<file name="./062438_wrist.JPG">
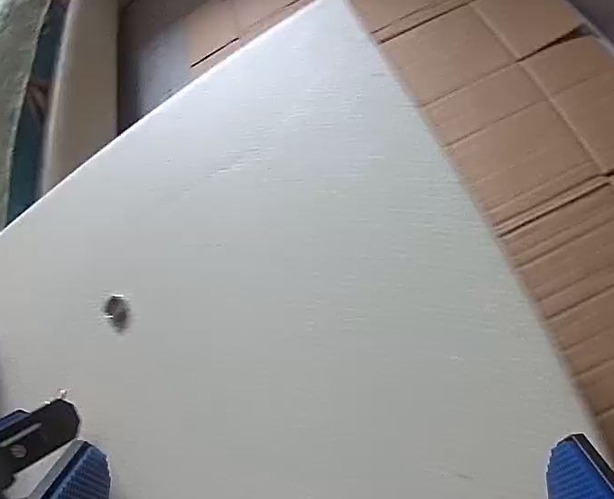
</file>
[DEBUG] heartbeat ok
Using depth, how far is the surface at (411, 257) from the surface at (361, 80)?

9.9 centimeters

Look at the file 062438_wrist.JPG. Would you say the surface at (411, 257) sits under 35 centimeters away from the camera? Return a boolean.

true

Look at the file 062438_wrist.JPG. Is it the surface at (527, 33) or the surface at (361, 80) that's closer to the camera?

the surface at (361, 80)

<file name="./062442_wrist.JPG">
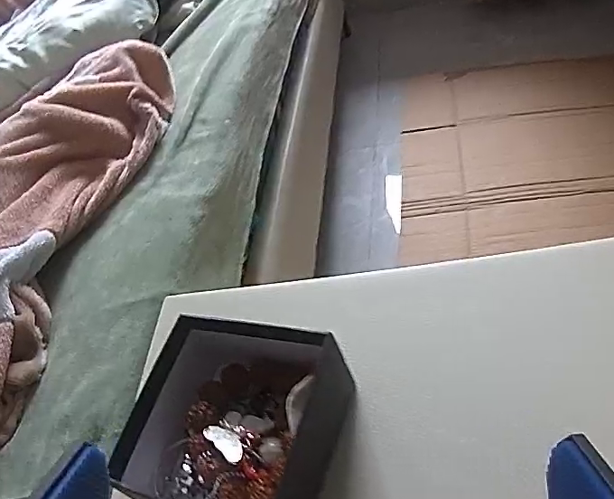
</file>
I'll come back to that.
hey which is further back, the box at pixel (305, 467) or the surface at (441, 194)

the surface at (441, 194)

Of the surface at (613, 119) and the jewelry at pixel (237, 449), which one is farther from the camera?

the surface at (613, 119)

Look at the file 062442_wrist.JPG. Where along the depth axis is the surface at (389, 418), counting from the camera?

31.9 centimeters

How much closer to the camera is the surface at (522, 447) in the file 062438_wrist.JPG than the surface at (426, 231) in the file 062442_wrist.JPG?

87.8 centimeters

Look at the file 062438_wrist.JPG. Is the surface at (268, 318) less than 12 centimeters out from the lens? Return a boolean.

false

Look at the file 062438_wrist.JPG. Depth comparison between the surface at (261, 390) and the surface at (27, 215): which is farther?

the surface at (27, 215)

